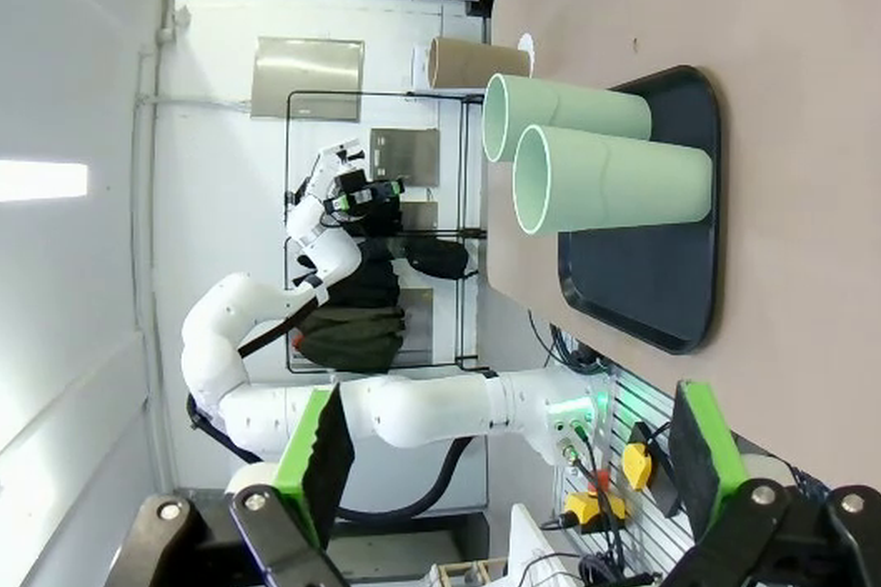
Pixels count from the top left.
To move the mint cup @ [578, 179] closer to the middle of the picture, which way would it have to go, right or left?
left
Moving the black tray @ [645, 279] away from the photo's centre by pulling: which side is the puller on, right or left?
right
